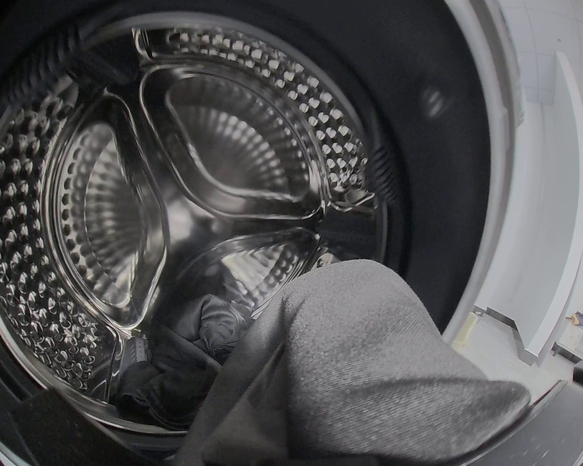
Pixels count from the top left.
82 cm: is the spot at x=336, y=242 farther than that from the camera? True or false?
False.
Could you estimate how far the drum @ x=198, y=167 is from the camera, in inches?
9.6
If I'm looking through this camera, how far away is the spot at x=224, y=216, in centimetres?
27.5
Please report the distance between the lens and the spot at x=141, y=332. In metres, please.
0.253
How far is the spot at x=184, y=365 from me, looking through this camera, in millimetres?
159
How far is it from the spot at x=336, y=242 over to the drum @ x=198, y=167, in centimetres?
26.0
